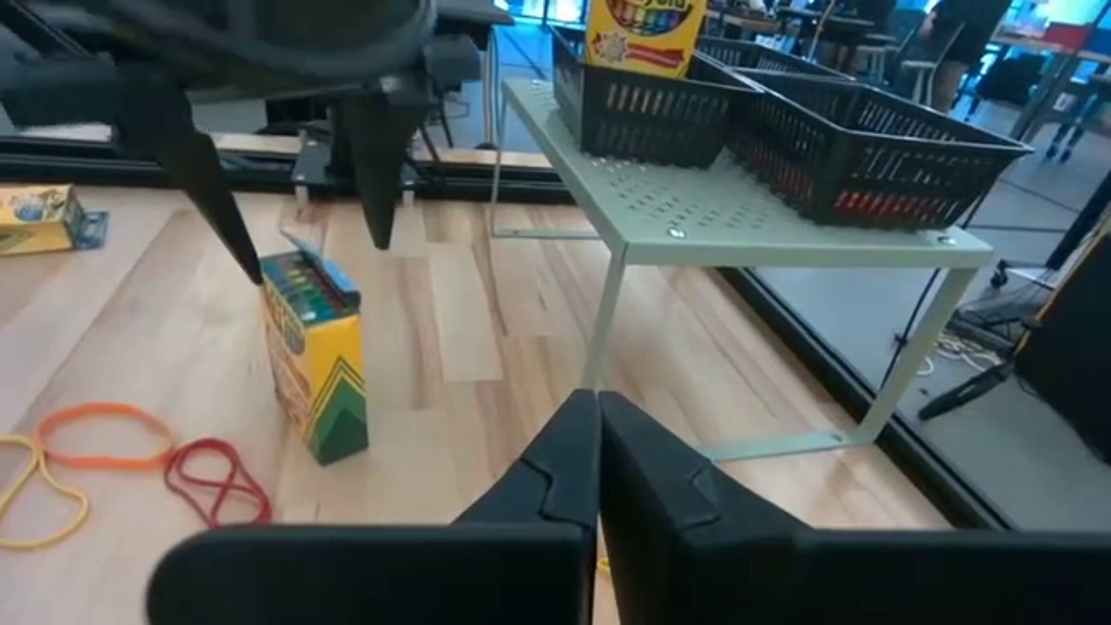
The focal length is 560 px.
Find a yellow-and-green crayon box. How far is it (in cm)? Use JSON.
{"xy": [316, 361], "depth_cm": 27.0}
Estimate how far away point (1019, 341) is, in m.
2.049
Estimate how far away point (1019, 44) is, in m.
4.385
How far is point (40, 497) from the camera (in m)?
0.271
